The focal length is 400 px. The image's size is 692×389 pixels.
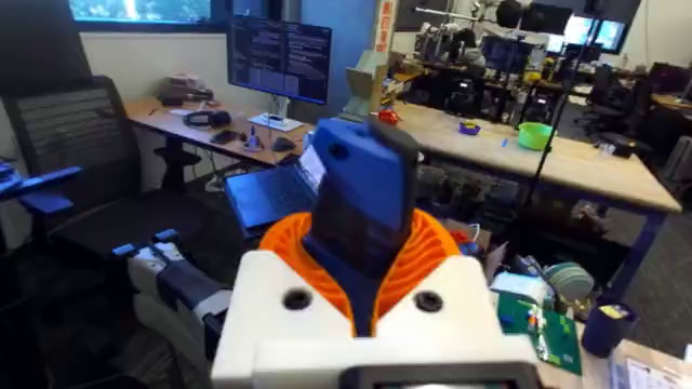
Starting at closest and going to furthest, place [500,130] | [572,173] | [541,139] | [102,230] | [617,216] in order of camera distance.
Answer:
[102,230] → [572,173] → [541,139] → [500,130] → [617,216]

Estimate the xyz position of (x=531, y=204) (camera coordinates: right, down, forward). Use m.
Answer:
(1.043, 0.111, 2.304)

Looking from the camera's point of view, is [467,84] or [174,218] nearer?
[174,218]

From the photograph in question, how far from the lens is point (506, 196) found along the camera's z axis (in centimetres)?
270.7

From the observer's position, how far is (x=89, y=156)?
5.457 feet

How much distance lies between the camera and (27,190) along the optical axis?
1.022m

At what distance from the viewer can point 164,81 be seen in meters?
2.315

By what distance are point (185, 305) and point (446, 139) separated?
1922 millimetres

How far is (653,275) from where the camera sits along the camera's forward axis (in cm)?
258.0

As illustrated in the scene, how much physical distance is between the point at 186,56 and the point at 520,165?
79.78 inches

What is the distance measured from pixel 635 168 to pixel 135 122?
8.671 ft

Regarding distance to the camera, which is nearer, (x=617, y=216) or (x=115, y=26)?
(x=115, y=26)

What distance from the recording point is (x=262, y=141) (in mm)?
1799

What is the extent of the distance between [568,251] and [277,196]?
158.2 cm

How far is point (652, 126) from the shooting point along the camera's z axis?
4415mm

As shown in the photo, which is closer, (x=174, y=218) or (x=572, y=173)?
(x=174, y=218)

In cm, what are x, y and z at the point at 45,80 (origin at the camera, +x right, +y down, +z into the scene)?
(-118.5, -40.8, 152.8)

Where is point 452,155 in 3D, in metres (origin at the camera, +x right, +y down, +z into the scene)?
(0.517, -0.158, 2.043)

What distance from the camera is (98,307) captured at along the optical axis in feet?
5.831

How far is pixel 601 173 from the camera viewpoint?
205.5 cm

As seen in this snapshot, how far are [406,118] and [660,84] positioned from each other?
16.046 ft

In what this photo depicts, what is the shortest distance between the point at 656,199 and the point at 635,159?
645 millimetres

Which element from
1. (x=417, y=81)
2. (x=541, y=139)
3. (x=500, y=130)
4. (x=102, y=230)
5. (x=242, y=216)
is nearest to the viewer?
(x=242, y=216)
